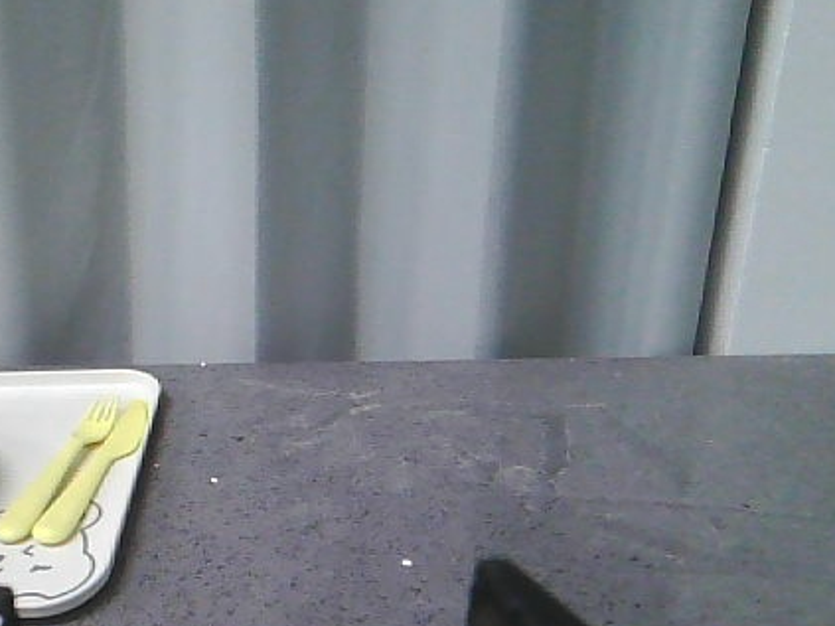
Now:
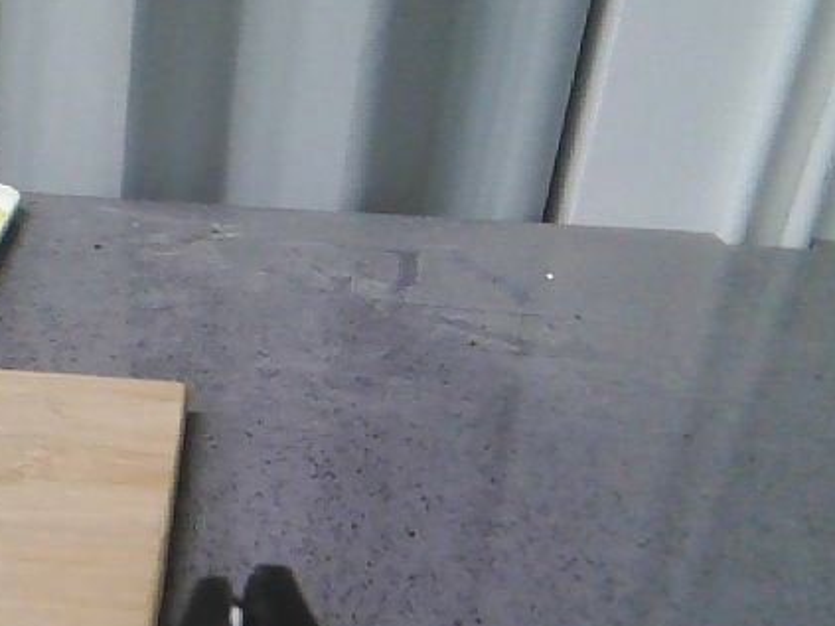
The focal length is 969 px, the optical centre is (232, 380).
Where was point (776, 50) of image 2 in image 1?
out of view
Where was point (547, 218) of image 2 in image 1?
[702, 337]
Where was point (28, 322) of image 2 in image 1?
[182, 559]
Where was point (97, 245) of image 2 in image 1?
[239, 438]
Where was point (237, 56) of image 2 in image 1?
[363, 215]
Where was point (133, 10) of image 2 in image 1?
[258, 188]
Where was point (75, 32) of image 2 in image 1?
[203, 208]
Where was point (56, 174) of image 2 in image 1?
[191, 335]
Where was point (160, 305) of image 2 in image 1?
[307, 521]
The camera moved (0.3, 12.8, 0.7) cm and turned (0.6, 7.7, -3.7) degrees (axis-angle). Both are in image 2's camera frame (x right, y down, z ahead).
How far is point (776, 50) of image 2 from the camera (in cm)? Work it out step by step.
Match in image 1: out of view, so can't triangulate
Depth by eye ≈ 67.0 cm
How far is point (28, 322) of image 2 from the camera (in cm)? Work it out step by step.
Match in image 1: (182, 559)
Lens distortion: small
With the camera's turn undone = (182, 559) rotated by (-0.6, -7.7, 3.7) degrees = (37, 565)
Disparity in y = 565 - 322 = 243 px
Pixels from centre = 565 - 380 = 185 px
Depth = (focal length * move down - pixels from centre * move ahead) / disparity = (969 * 12.8 - 185 * 0.7) / 243 = (12403.2 - 129.5) / 243 = 12273.7 / 243 = 50.5 cm
